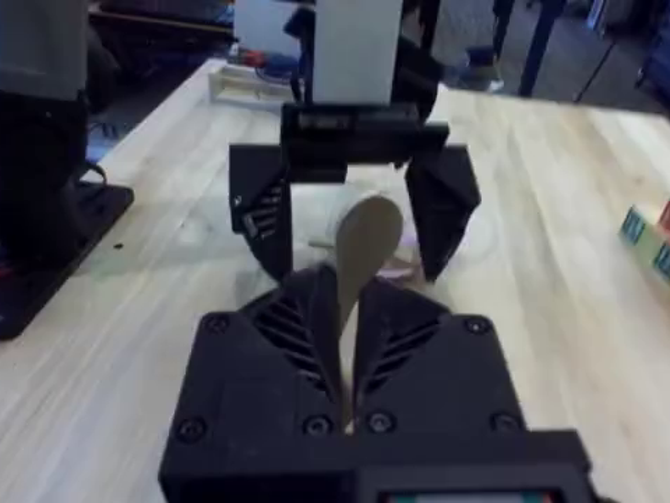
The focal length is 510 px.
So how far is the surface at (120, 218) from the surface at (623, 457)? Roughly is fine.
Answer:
46 cm.
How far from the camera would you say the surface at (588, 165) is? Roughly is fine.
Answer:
67 cm.
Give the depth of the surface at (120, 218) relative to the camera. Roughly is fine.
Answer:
49 cm.
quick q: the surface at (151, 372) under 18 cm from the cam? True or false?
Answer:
False.
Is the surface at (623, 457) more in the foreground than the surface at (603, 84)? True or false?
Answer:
True.
